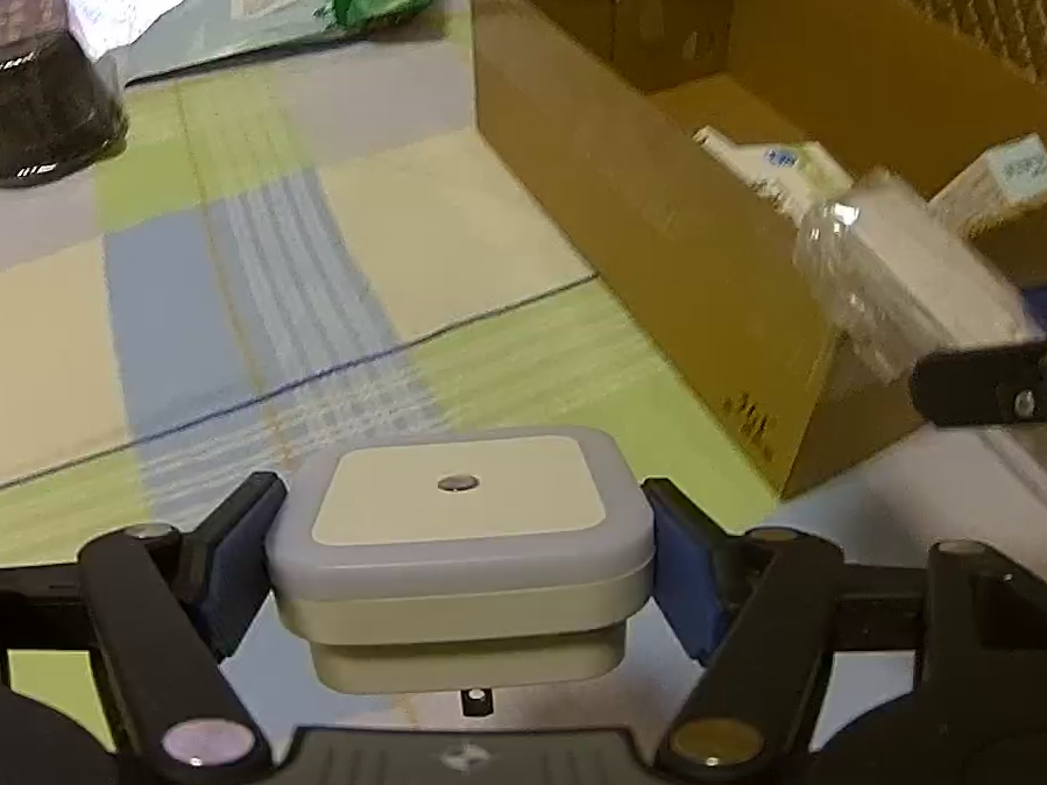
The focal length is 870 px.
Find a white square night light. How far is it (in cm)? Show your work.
Pixel: (462, 542)
Edge pixels: (274, 589), (654, 556)
Apparent span = √((654 - 274)² + (589 - 556)²) = 381 px
Physical span ≈ 5.5 cm
Depth = focal length × physical span / apparent span = 870 × 5.5 / 381 = 12.6 cm
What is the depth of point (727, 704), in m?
0.065
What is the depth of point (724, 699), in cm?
6.6
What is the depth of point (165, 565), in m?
0.102
